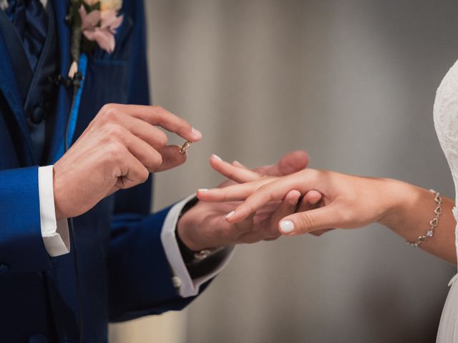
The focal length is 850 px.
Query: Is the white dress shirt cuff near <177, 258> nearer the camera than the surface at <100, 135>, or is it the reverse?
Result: the surface at <100, 135>
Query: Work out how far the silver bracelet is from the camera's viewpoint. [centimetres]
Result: 69cm
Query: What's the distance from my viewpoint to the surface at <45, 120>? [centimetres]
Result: 69cm
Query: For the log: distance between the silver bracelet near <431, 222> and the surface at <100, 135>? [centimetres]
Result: 28cm
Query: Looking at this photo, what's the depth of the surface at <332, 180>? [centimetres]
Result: 68cm
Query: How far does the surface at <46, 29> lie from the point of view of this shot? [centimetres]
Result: 69cm
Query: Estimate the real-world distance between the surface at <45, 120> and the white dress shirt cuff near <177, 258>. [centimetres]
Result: 18cm
